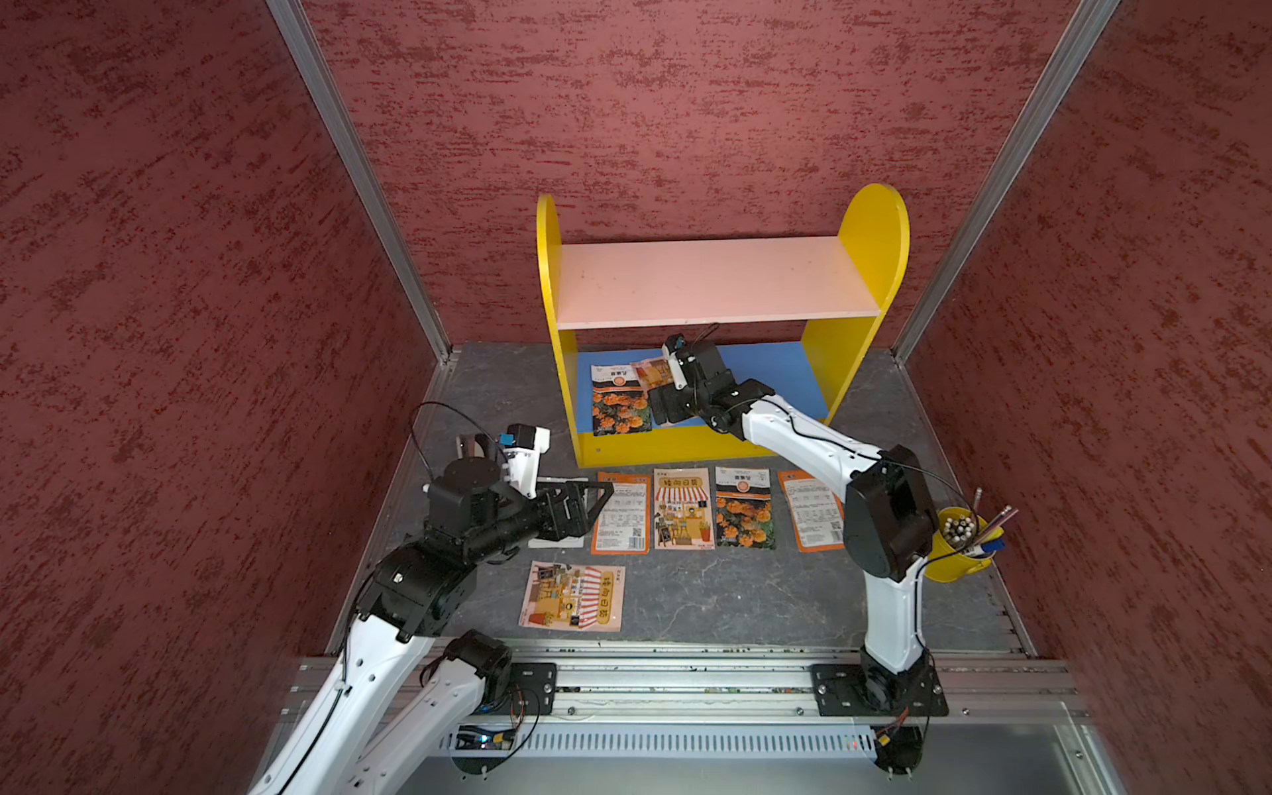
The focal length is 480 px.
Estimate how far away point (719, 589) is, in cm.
85.7
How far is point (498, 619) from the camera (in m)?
0.825
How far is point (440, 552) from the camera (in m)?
0.504
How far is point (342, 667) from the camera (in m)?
0.430
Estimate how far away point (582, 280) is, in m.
0.764
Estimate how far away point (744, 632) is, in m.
0.816
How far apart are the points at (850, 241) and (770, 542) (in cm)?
56.8
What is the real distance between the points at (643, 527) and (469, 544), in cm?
47.4
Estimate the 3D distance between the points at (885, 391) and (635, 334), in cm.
63.3
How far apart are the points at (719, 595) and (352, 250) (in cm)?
93.1
